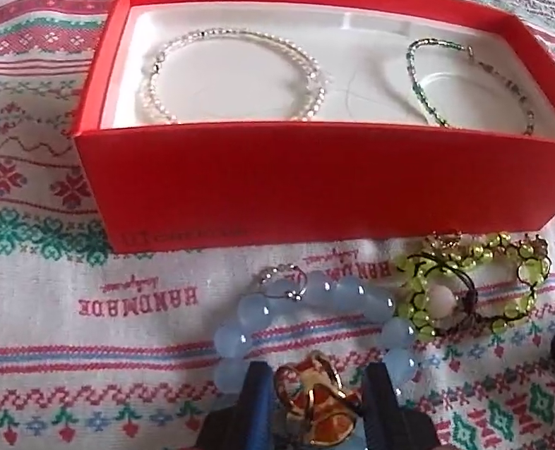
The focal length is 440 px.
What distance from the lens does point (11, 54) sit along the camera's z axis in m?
0.18

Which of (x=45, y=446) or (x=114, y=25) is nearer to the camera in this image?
(x=45, y=446)

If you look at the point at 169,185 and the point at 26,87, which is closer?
the point at 169,185

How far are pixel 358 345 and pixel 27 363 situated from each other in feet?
0.35

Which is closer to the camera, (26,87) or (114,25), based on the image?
(114,25)

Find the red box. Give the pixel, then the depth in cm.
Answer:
(333, 177), 12.6 cm

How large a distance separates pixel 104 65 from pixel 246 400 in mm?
105

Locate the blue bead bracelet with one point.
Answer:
(263, 311)

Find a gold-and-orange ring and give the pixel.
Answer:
(313, 404)

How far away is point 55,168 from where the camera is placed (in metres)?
0.15

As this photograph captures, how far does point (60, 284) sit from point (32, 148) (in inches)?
2.44

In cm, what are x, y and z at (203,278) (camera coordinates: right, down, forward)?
(-2.5, 1.8, 14.3)

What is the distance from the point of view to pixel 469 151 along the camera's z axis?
121 millimetres

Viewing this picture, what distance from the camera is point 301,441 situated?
11.3 centimetres

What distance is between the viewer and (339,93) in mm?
149

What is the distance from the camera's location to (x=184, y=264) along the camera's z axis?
0.14m

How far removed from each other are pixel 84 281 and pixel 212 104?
0.234 feet

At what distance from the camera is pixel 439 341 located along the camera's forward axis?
14.3 cm

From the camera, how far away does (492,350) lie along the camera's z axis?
5.58 inches

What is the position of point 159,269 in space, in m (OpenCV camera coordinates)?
(-0.040, 0.014, 0.142)
